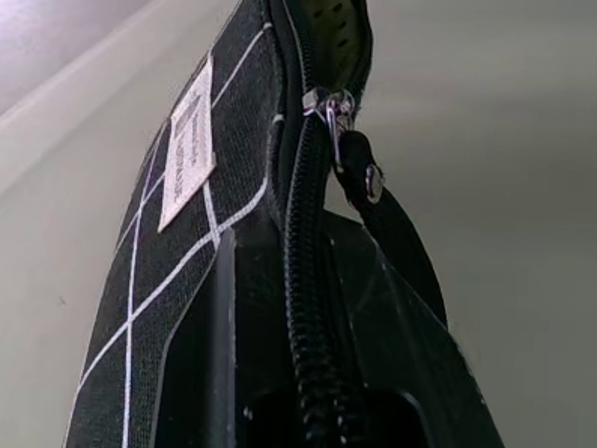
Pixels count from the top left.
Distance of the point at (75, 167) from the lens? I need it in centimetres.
Approximately 25 centimetres.
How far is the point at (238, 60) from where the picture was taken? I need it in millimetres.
Approximately 138 millimetres.
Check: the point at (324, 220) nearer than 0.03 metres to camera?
No.
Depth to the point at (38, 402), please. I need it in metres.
Approximately 0.16 metres.
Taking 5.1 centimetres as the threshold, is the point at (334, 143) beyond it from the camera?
Yes.
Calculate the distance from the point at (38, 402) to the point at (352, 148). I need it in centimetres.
Approximately 12 centimetres.
